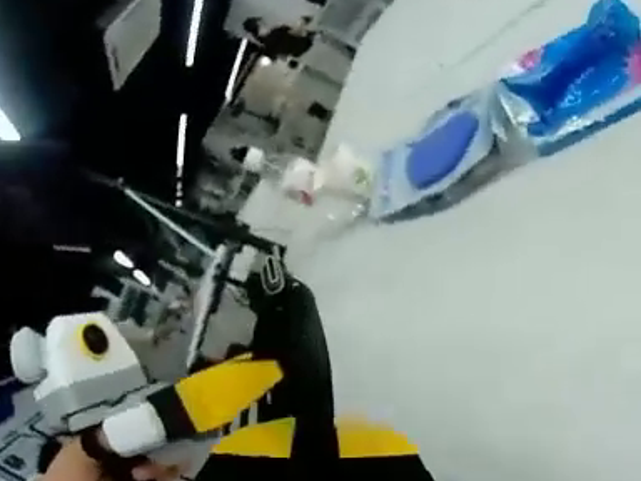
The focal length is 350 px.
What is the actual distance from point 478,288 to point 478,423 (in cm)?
9.7

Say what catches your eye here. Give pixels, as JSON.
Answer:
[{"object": "cable", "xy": [299, 346]}]

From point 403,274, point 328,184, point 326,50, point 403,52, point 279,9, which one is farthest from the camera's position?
point 279,9

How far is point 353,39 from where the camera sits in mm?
2764

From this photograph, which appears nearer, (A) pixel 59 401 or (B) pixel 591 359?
(B) pixel 591 359

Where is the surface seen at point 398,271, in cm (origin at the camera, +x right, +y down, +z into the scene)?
(7.9, 3.1, 35.0)

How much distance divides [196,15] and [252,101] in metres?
1.648

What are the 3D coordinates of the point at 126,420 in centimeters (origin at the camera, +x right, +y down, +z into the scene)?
(-8.9, 8.2, 12.9)

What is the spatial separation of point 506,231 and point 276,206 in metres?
1.959

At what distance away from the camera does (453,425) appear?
0.654 ft

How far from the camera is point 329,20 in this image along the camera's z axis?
2.668 m

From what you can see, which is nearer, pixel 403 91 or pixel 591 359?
pixel 591 359

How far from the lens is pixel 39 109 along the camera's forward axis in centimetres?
236.0

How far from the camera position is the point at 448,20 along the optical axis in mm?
456

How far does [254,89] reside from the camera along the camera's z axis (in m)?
4.951

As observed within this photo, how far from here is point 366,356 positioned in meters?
0.337

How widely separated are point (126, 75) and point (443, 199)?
3.895 meters

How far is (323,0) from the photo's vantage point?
2618 mm
